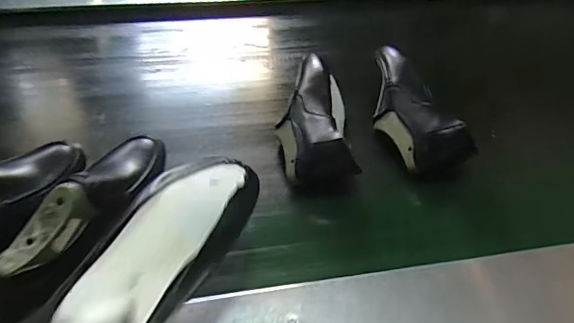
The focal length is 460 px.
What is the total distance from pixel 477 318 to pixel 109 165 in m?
0.47

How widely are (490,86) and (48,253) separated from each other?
139.5 centimetres

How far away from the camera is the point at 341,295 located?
48.2cm

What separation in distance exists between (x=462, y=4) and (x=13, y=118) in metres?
1.98

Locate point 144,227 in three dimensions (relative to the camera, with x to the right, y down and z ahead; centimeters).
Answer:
(-11.9, 5.5, 38.6)

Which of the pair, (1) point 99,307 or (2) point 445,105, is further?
(2) point 445,105

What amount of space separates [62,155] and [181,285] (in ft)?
1.13

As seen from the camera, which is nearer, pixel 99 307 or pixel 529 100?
pixel 99 307

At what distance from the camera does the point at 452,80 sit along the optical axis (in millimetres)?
1496

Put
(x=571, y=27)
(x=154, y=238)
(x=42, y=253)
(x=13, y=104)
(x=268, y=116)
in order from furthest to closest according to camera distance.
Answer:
1. (x=13, y=104)
2. (x=571, y=27)
3. (x=268, y=116)
4. (x=42, y=253)
5. (x=154, y=238)

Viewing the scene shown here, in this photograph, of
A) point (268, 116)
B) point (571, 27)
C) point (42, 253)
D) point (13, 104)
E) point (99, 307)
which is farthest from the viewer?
point (13, 104)

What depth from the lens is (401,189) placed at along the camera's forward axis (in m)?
0.66

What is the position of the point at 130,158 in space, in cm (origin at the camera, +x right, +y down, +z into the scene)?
(-21.7, -0.4, 64.1)

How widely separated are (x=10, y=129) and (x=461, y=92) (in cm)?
197.7

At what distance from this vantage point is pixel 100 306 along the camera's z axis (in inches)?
12.38

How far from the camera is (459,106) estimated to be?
1.50 m

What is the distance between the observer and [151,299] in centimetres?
34.4

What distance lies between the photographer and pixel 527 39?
143.8 cm

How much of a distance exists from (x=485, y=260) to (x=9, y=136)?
226.1cm

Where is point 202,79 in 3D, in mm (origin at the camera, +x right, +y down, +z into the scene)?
(-160, -157, 879)

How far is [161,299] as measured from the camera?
1.151 ft

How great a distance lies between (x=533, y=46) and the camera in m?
1.44

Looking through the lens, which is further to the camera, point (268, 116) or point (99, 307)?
point (268, 116)
